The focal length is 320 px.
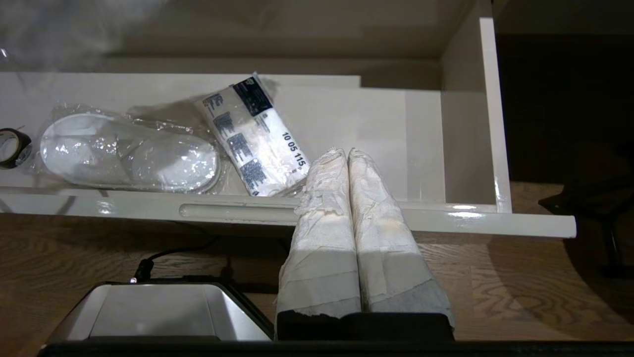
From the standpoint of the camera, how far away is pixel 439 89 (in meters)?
0.47

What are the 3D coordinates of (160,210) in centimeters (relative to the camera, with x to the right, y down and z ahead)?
(-12.8, 2.6, 25.9)

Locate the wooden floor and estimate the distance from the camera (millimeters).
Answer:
(520, 292), 720 millimeters

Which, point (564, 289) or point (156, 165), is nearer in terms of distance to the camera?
point (156, 165)

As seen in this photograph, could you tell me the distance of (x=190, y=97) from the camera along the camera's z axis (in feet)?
1.65

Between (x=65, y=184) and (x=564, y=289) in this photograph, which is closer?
(x=65, y=184)

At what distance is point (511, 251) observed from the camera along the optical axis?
0.74 metres

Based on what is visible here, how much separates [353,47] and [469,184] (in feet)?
0.90

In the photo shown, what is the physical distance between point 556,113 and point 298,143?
76.9cm

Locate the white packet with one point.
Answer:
(254, 137)

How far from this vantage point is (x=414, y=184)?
17.20 inches

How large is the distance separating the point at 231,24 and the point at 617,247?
91.0cm

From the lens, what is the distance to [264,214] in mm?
258

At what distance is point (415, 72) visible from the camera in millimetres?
487

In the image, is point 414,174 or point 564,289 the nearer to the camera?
point 414,174

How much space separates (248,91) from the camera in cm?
45.6

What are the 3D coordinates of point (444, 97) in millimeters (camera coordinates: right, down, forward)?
(179, -116, 457)

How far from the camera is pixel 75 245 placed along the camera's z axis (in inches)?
34.21

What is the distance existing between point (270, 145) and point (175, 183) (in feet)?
0.48
